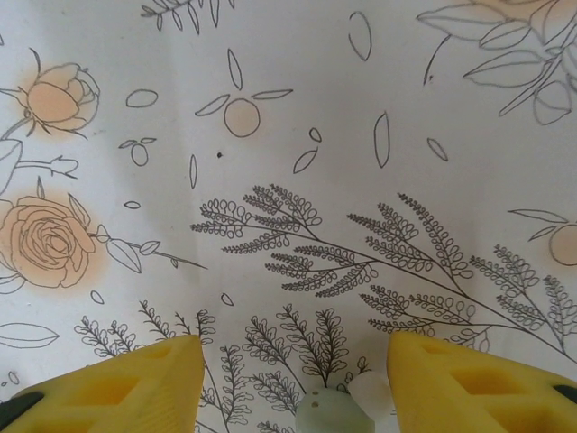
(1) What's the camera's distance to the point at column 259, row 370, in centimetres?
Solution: 10.2 cm
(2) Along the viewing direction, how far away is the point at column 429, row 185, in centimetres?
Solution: 8.8 cm
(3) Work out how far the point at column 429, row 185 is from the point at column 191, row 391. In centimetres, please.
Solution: 7.7 cm
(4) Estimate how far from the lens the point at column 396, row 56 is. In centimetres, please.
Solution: 8.2 cm
